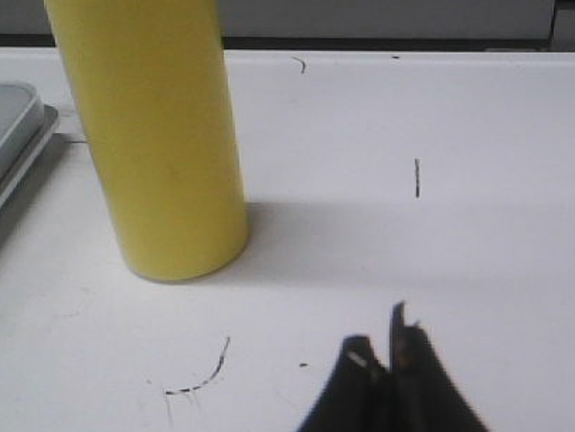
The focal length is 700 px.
tool-frame planar TCP move to the tall yellow plastic squeeze bottle near (145, 85) (cm; use signs: + is right and up): (-9.0, 1.7)
approach-axis distance from the jaw tips to the tall yellow plastic squeeze bottle near (145, 85) (cm): 16.3
